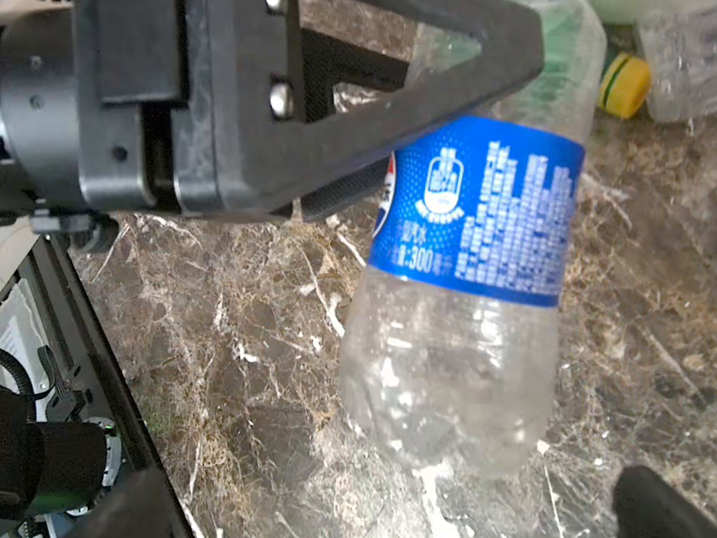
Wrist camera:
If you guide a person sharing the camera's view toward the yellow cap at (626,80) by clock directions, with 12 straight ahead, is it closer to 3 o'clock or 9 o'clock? 3 o'clock
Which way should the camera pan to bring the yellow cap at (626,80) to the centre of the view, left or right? right
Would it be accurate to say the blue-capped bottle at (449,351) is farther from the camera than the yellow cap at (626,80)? no
